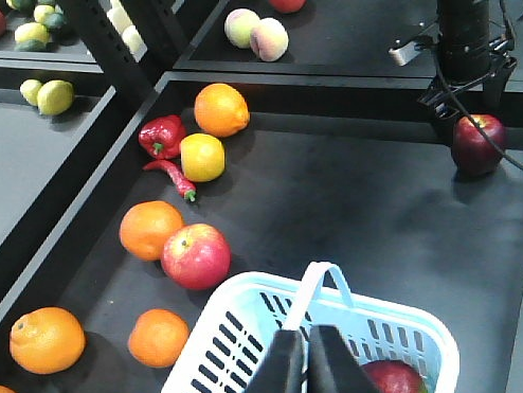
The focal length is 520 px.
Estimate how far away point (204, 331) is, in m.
0.567
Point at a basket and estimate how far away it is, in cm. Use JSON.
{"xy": [254, 304], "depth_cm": 60.9}
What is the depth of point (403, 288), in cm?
69.5
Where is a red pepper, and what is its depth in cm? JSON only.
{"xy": [160, 137], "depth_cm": 94.0}
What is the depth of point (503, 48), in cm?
64.7
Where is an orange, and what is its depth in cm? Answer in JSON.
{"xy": [47, 336], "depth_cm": 71.7}
